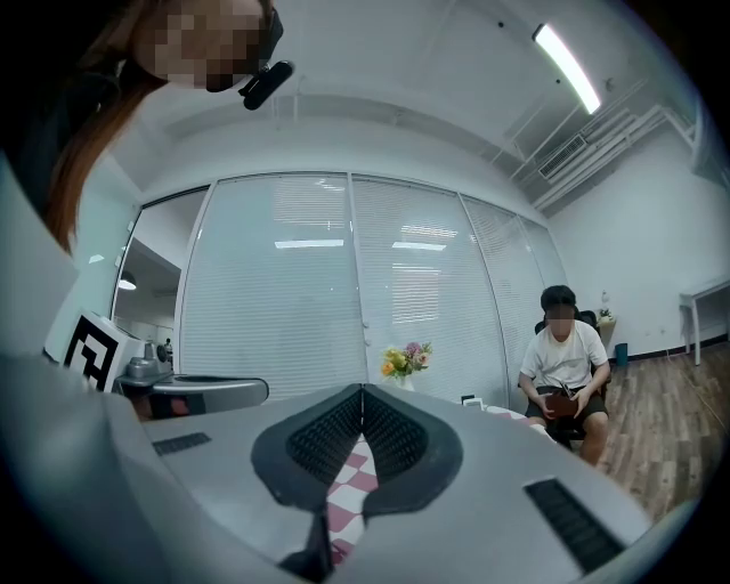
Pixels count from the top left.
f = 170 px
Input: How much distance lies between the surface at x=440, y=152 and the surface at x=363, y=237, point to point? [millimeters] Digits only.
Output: 1683
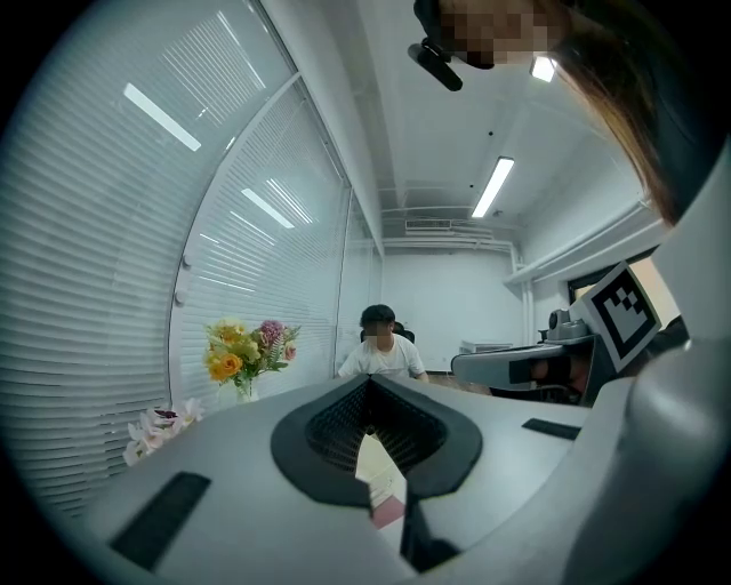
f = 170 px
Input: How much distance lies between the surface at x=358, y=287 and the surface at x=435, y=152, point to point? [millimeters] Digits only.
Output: 2176
